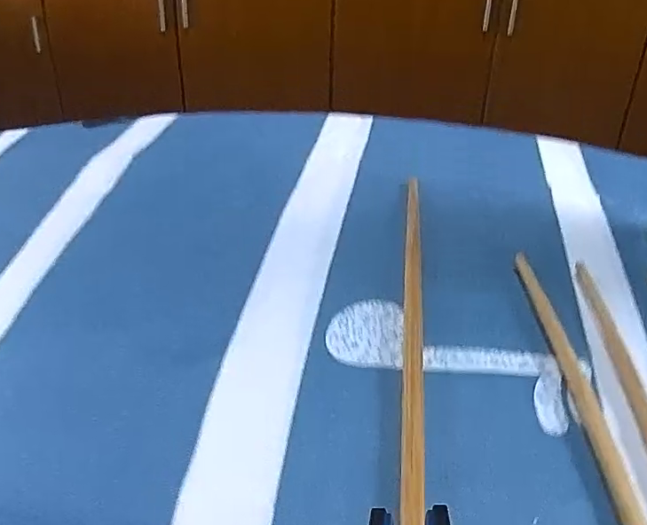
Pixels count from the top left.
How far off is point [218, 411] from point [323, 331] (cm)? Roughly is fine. 5
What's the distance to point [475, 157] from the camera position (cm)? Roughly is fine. 31
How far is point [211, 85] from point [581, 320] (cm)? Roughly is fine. 131
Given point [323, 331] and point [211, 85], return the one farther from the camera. point [211, 85]
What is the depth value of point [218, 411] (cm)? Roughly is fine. 17
